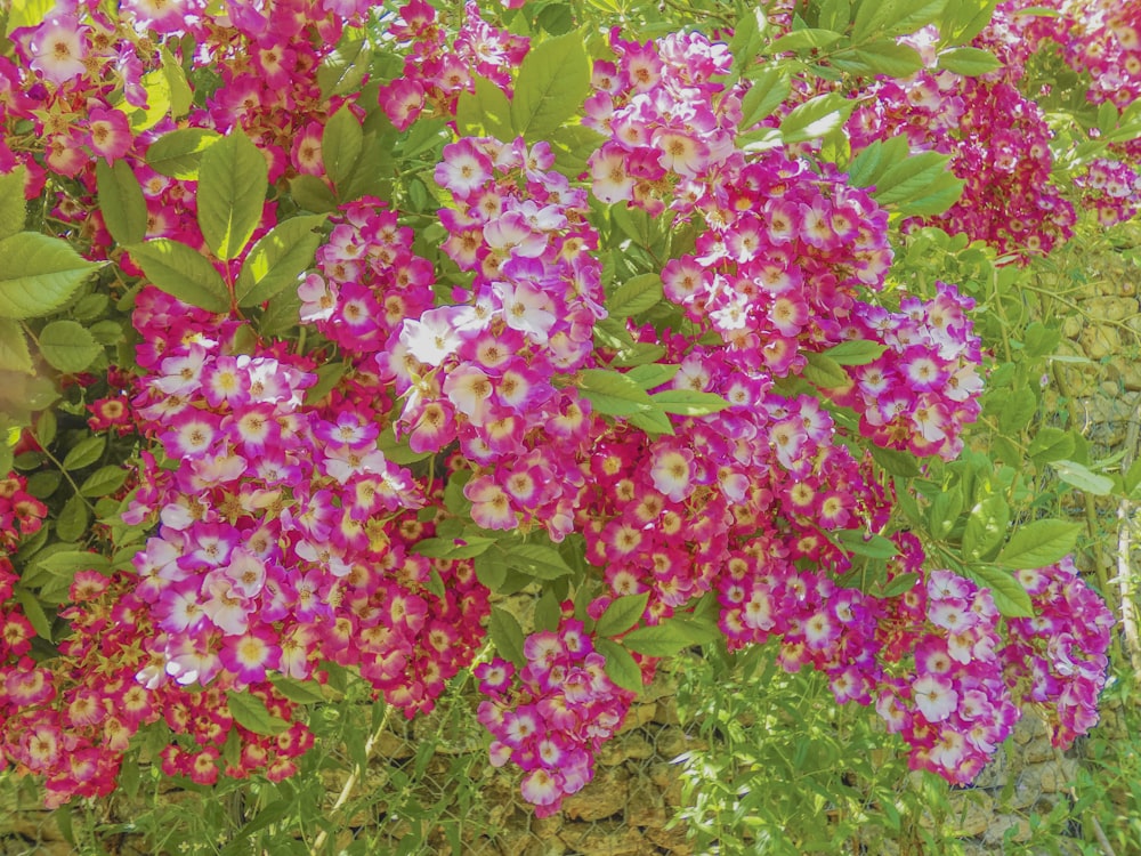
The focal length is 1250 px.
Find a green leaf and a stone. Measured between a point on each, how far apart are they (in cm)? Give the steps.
Green leaf: at (231, 193), depth ≈ 57.1 cm
Stone: at (599, 797), depth ≈ 115.3 cm
Offset in the image plane ≈ 48.3 cm
Depth offset = 115.3 - 57.1 = 58.2 cm
Total distance = sqrt(offset in the image plane^2 + depth offset^2) = sqrt(48.3^2 + 58.2^2) = 75.6 cm
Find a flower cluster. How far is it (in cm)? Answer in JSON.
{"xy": [978, 155], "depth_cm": 100.7}
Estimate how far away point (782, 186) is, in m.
0.635
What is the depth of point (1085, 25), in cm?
110.6
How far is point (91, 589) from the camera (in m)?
0.634
